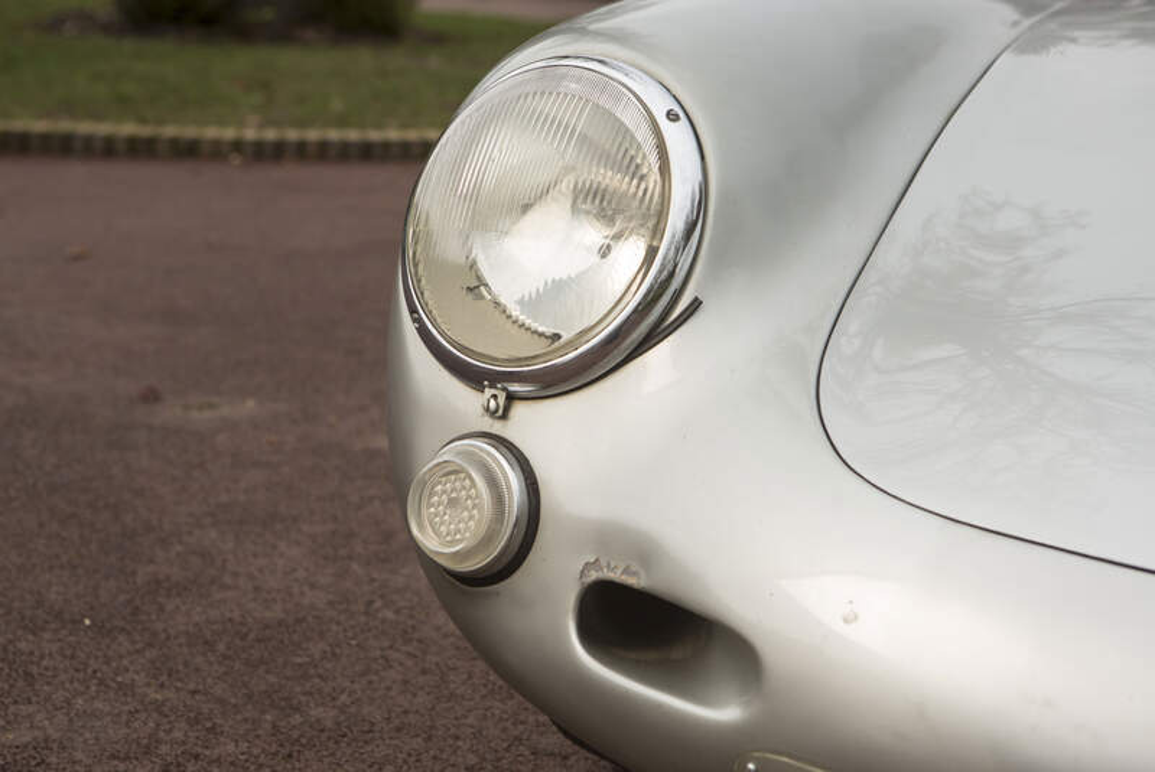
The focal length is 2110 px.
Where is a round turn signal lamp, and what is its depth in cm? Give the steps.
Location: (474, 508)
Edges: (471, 577), (478, 436)
Apparent span = sqrt((478 - 471)^2 + (577 - 436)^2) = 141 px
Physical span: about 7.7 cm
Distance from the camera = focal length * physical span / apparent span = 2110 * 7.7 / 141 = 115.2 cm
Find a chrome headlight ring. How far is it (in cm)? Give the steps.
Location: (647, 282)
Edges: (506, 388), (685, 111)
Apparent span = sqrt((685 - 506)^2 + (388 - 111)^2) = 330 px
Physical span: about 18.0 cm
Distance from the camera = focal length * physical span / apparent span = 2110 * 18.0 / 330 = 115.1 cm
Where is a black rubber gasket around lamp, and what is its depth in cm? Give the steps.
Location: (529, 514)
Edges: (501, 580), (514, 445)
Apparent span = sqrt((514 - 501)^2 + (580 - 445)^2) = 136 px
Physical span: about 7.3 cm
Distance from the camera = focal length * physical span / apparent span = 2110 * 7.3 / 136 = 113.3 cm
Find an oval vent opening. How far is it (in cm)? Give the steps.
Location: (666, 645)
Edges: (578, 606), (757, 687)
Apparent span = sqrt((757 - 578)^2 + (687 - 606)^2) = 196 px
Physical span: about 10.4 cm
Distance from the camera = focal length * physical span / apparent span = 2110 * 10.4 / 196 = 112.0 cm
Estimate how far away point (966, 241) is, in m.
1.18
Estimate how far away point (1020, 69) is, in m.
1.27
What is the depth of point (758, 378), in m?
1.12
